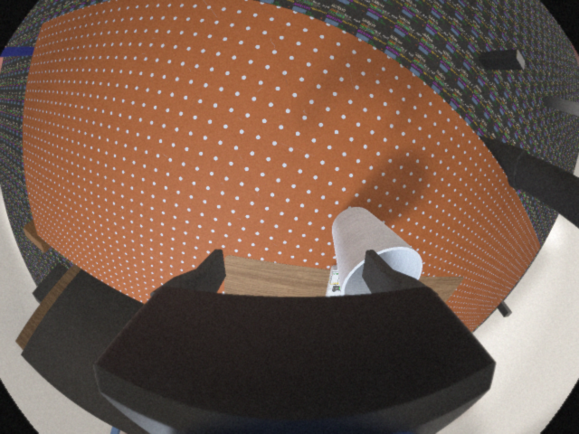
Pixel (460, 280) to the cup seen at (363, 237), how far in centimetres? 41.9 centimeters
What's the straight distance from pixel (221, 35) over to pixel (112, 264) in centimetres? 45.1 centimeters
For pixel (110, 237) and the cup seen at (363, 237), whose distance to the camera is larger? pixel (110, 237)
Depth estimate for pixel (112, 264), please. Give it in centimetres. 31.3 centimeters
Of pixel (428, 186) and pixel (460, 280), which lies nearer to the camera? pixel (428, 186)
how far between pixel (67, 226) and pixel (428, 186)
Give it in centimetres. 70.9 centimeters
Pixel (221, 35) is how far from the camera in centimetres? 16.3 centimeters
